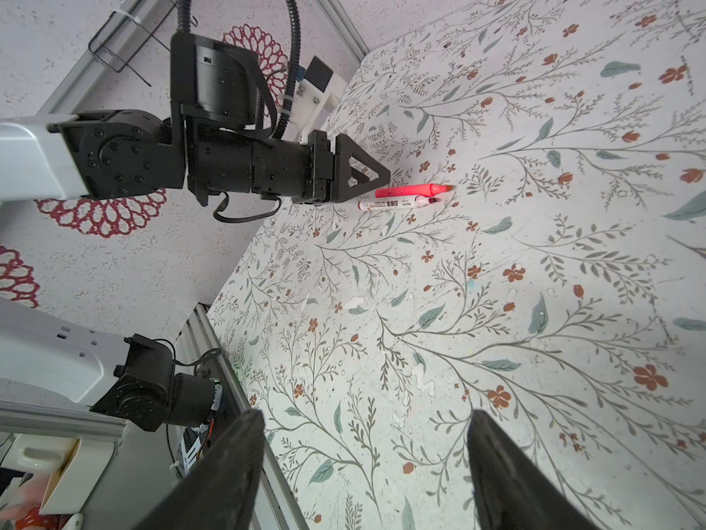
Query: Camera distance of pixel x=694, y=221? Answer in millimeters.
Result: 184 millimeters
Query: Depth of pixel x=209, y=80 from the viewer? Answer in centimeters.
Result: 25.0 centimeters
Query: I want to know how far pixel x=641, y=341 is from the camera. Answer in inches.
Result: 7.0 inches
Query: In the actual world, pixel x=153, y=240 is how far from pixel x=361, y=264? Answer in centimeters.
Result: 50.4 centimeters
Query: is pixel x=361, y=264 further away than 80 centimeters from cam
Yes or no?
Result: no
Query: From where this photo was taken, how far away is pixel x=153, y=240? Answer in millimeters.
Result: 645 millimeters
